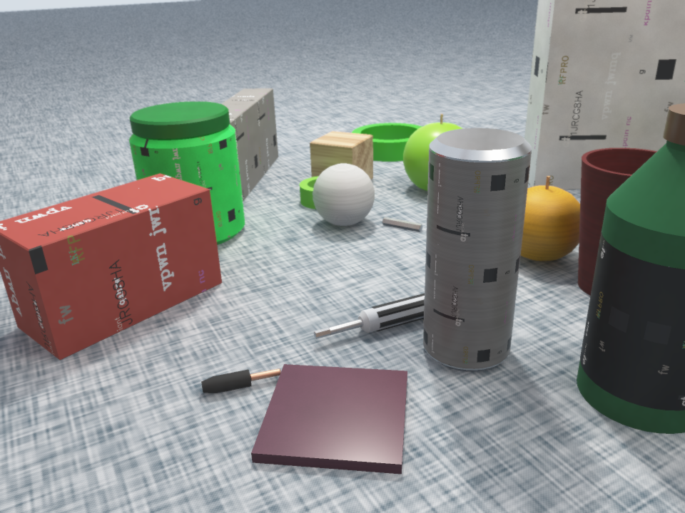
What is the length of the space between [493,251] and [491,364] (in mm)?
74

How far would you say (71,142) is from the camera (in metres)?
0.872

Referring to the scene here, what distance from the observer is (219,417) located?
0.328m

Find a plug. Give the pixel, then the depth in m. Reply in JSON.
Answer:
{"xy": [235, 380], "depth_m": 0.344}

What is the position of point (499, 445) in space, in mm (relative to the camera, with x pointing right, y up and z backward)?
(78, -95, -303)

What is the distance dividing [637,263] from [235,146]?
1.135 ft

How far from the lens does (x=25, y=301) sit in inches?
15.14

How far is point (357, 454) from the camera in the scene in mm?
292

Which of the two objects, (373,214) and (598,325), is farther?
(373,214)

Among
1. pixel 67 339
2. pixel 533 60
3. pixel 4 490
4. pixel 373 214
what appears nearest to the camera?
pixel 4 490

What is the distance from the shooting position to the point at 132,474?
293 millimetres

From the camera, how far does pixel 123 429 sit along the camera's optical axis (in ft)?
1.057

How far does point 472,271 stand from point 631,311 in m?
0.079

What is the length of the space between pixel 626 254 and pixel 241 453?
210 mm

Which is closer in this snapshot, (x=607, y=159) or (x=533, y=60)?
(x=607, y=159)

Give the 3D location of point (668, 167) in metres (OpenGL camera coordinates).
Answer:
(0.147, 0.040, -0.272)

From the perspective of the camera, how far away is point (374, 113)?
3.197 ft

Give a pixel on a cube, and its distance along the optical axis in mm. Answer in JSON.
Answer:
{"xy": [342, 152], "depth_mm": 627}

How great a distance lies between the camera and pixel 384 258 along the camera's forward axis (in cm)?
49.7
